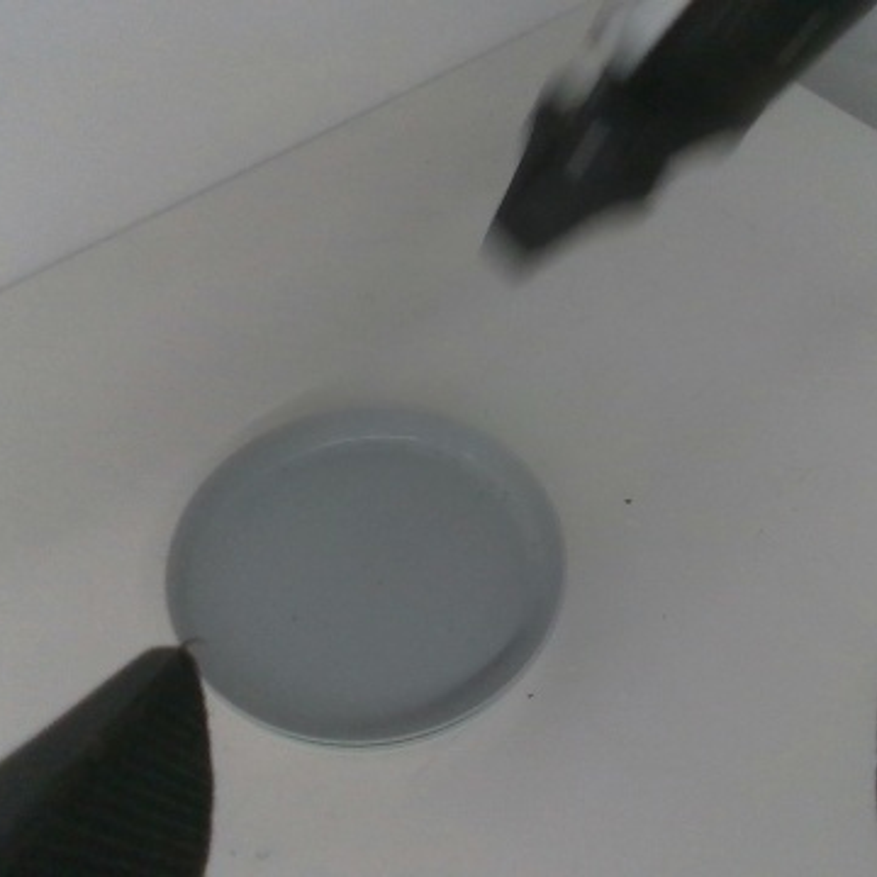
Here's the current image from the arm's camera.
- left or right for the grey bowl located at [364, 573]
Answer in JSON.
- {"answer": "left"}
- how far forward along the gripper's axis is the grey bowl relative to the finger tips
I need it in millimetres. Answer in JSON.
- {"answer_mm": 383}
